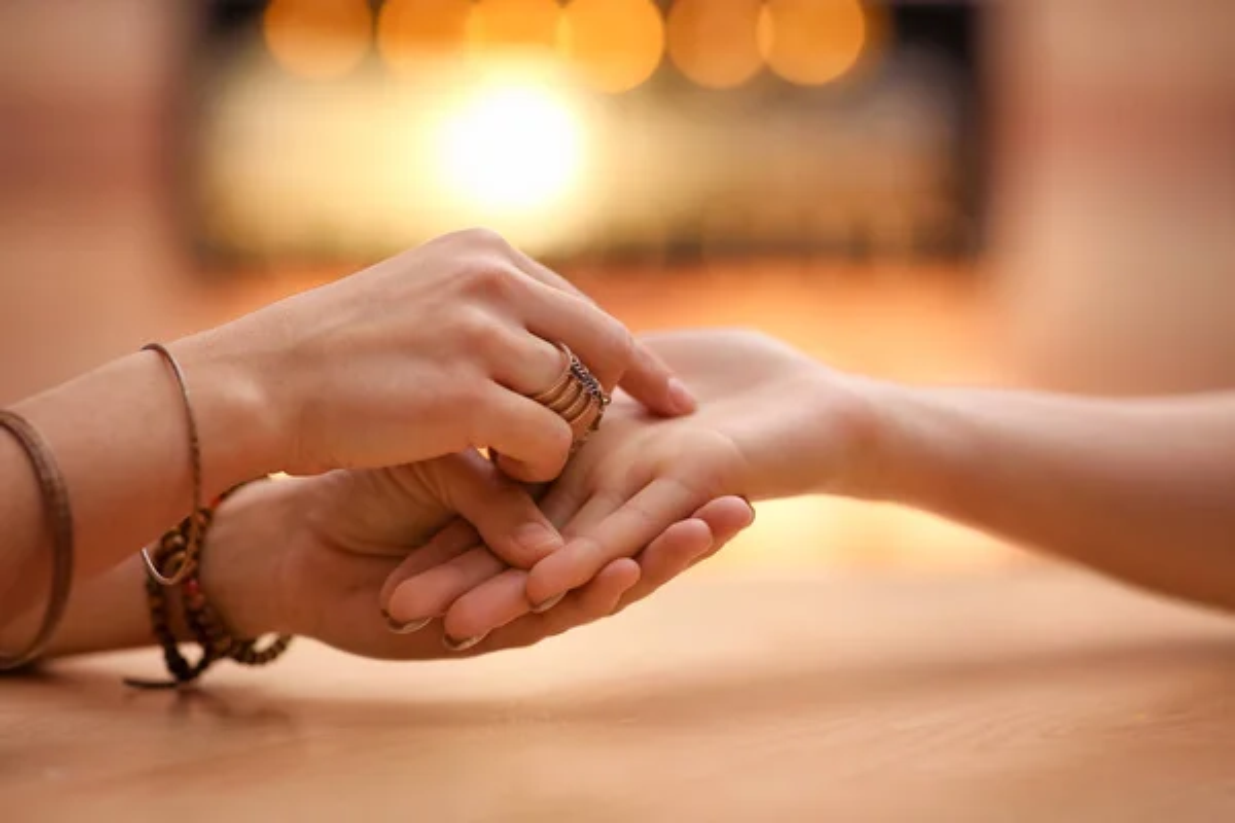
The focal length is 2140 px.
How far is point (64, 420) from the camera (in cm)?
53.6
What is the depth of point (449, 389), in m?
0.568
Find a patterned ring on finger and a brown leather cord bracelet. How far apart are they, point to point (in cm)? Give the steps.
Patterned ring on finger: at (575, 398), depth ~ 59.5 cm
Brown leather cord bracelet: at (196, 470), depth ~ 55.1 cm
Difference across the image ~ 9.9 cm
Depth difference = 59.5 - 55.1 = 4.4 cm
Straight-line distance = sqrt(difference across the image**2 + depth difference**2) = sqrt(9.9**2 + 4.4**2) = 10.8 cm
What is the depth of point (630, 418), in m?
0.646
